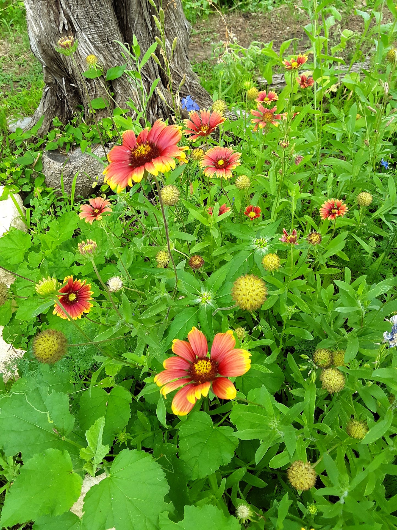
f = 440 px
Input: How wide must the gripper open to fit around the indian blanket flower located at (202, 369)? I need it in centimeters. Number only.
Output: 6.3
Input: Does the round spiky seed head located at (50, 346) fit in 5 cm of space side to side? Yes or no?
Output: Yes
Input: At what distance from the camera does the green leaf located at (205, 444) appear? I need it in centimeters. Number only.
Output: 35.9
Input: How wide is the green leaf located at (205, 444) from the gripper's point of view? I need it in centimeters. Number only.
Output: 5.0
